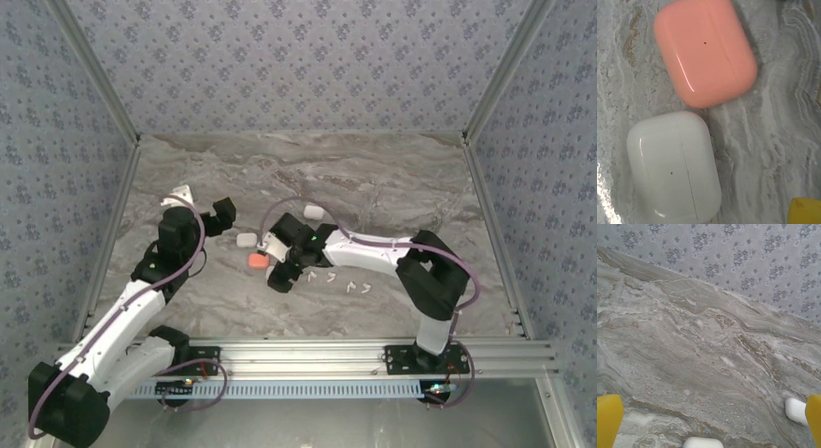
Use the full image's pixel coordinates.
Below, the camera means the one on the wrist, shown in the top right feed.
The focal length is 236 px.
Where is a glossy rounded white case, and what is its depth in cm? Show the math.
Position in the image: (673, 168)
Opposite edges: (633, 178), (714, 162)
Apparent size = sqrt((714 - 633)^2 + (178 - 162)^2) = 83 px
Physical size ≈ 4.3 cm
Distance = focal length * physical size / apparent size = 236 * 4.3 / 83 = 12.2 cm
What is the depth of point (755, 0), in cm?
13.7
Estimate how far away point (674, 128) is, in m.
0.117
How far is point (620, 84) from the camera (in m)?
0.139
